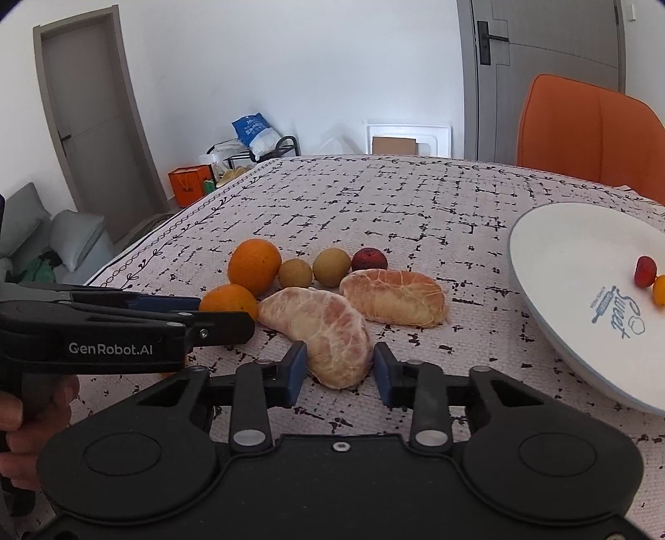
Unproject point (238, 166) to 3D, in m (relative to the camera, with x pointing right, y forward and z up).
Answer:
(-0.687, 1.913, 0.721)

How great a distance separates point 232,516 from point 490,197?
1.132ft

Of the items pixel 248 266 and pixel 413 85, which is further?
pixel 413 85

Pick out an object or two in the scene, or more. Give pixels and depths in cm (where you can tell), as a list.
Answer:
- small red fruit (644, 271)
- white plate (553, 249): 19.7 cm
- small orange fruit (659, 291)

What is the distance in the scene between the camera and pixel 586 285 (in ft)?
0.584

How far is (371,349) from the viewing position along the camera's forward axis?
0.164 metres

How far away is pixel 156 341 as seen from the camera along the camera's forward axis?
103 millimetres

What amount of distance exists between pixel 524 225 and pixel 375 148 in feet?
5.120

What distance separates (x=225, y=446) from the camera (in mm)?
54

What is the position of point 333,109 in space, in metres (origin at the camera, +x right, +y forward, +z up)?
(-0.048, 1.617, 0.954)

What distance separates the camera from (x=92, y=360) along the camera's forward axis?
8.2 cm

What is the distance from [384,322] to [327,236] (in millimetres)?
111

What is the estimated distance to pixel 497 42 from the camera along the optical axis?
3.379 ft

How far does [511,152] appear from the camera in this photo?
134.0 cm

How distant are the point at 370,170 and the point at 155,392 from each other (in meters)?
0.390

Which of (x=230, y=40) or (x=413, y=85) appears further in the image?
(x=230, y=40)

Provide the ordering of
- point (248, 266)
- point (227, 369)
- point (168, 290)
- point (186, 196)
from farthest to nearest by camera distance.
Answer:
point (186, 196)
point (168, 290)
point (248, 266)
point (227, 369)

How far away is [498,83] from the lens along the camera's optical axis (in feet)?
3.804
